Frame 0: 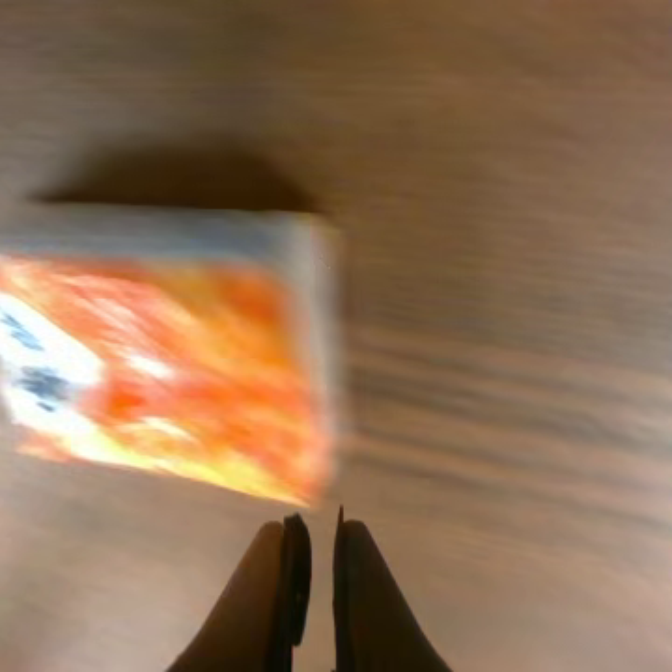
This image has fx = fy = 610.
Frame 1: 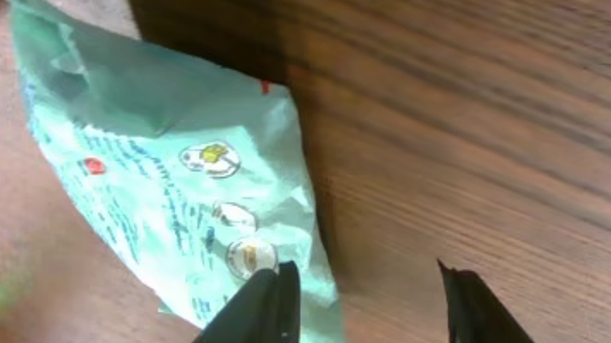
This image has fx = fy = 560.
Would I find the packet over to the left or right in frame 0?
left
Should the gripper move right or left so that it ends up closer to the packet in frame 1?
left
